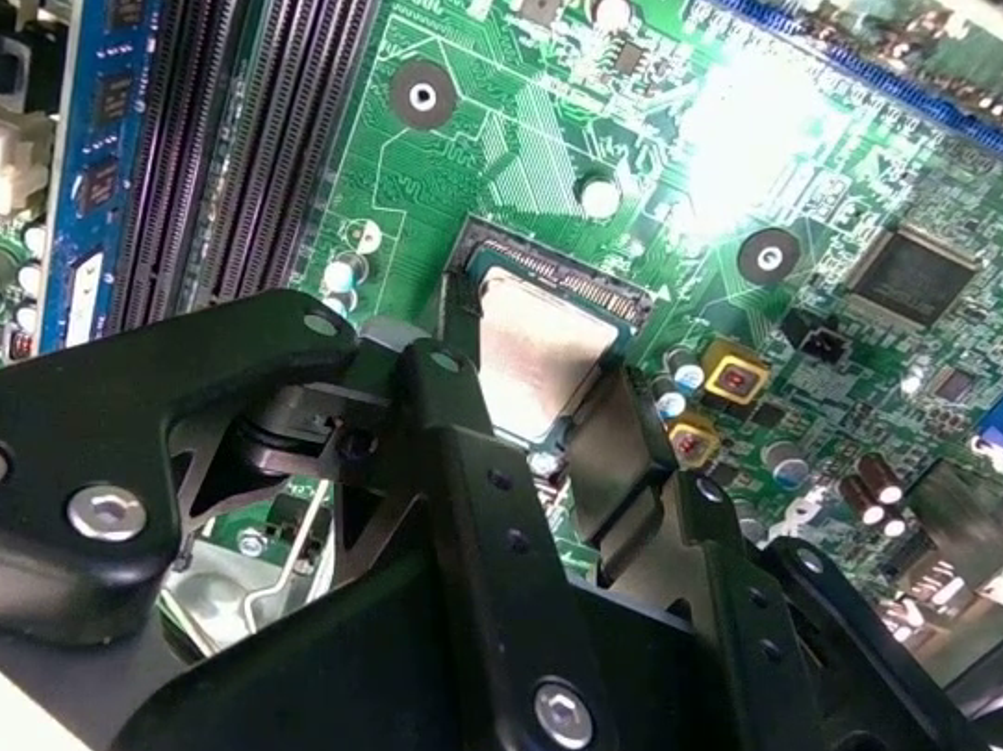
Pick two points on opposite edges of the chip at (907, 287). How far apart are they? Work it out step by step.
True size: about 1.6 cm
Edges: (892, 316), (932, 243)
Apparent size = sqrt((932 - 892)^2 + (316 - 243)^2) = 83 px
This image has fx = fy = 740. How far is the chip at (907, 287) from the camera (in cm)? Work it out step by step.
Distance from the camera = focal length * true size / apparent size = 740 * 1.6 / 83 = 14.3 cm
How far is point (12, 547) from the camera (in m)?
0.059
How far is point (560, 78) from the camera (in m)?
0.132
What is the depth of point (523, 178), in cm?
14.2
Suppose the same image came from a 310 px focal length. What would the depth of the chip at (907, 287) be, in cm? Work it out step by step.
Distance from the camera = focal length * true size / apparent size = 310 * 1.6 / 83 = 6.0 cm
